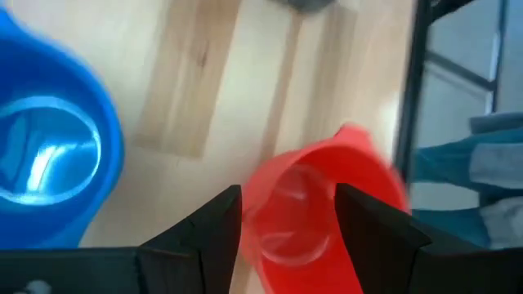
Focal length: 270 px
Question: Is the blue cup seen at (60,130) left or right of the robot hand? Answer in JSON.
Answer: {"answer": "left"}

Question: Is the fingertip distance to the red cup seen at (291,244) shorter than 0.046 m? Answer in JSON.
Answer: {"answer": false}

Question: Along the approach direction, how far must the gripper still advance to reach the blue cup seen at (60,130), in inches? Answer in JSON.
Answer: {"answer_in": 1.2}

